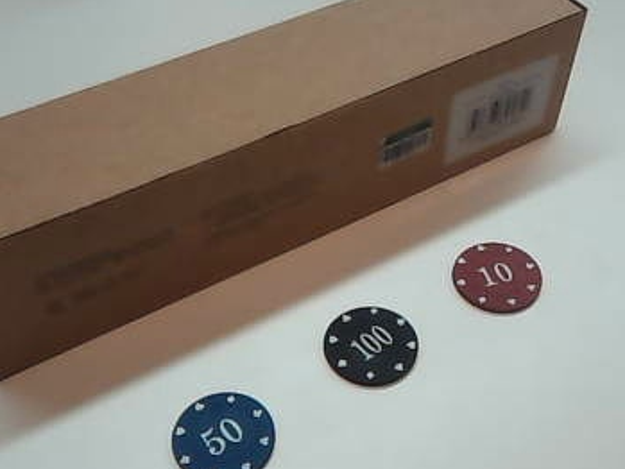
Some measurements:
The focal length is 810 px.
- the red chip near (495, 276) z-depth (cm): 35.0
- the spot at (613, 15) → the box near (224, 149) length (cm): 28.9
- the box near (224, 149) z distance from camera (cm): 30.7
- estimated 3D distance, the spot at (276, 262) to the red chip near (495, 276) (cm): 9.5
